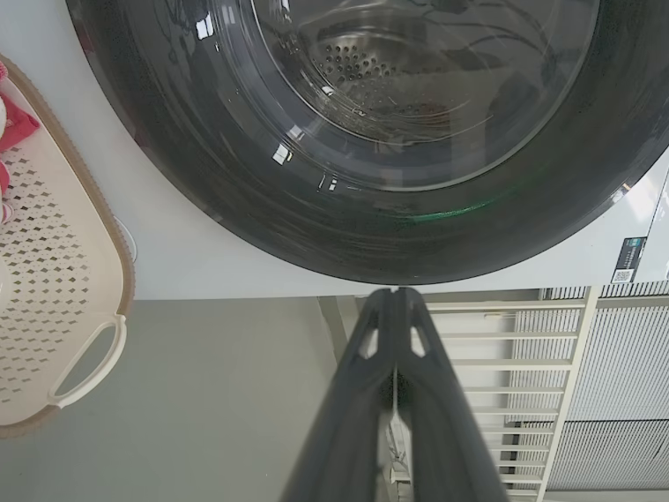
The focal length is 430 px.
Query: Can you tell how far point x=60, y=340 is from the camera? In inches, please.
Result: 19.1
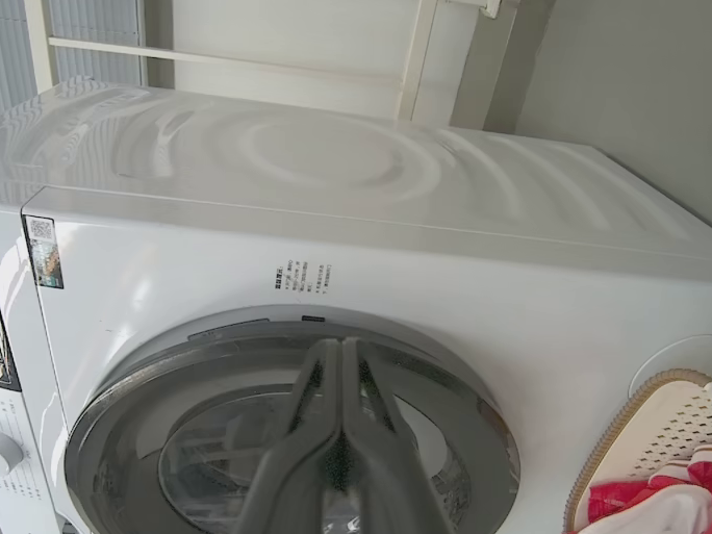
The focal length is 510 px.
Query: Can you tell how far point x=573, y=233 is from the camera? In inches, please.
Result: 21.2
